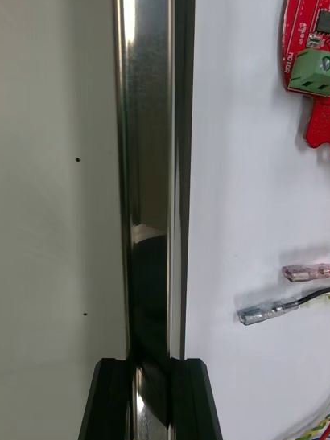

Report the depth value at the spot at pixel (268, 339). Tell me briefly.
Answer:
15.7 centimeters from the camera.
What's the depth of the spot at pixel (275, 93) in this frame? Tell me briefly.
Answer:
It's roughly 11.8 centimeters from the lens.
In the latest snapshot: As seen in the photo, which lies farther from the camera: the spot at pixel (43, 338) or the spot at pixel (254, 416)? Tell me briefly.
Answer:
The spot at pixel (254, 416) is farther.
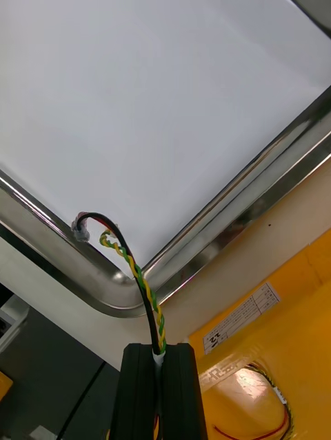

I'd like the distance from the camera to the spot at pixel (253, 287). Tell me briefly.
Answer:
Approximately 22.5 centimeters.
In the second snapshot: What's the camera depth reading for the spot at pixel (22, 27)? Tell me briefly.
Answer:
The spot at pixel (22, 27) sits about 17.7 centimeters away.
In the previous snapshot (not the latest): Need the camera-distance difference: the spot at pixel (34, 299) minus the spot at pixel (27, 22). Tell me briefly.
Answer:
3.1 centimeters farther.
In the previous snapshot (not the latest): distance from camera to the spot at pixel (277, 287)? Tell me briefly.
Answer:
Close to 14.8 centimeters.
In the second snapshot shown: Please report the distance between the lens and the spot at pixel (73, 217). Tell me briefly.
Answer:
The spot at pixel (73, 217) sits about 22.3 centimeters away.
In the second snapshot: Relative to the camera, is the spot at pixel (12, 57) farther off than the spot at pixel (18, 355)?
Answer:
No.
